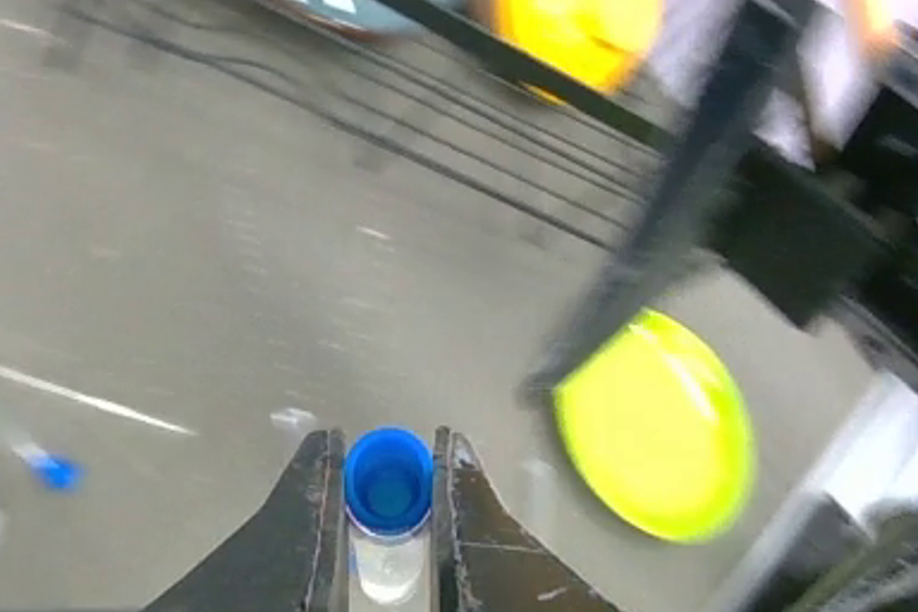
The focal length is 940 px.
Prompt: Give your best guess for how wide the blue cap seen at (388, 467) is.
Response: Roughly 1.1 centimeters.

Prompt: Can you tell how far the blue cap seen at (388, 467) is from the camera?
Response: Roughly 12.5 centimeters.

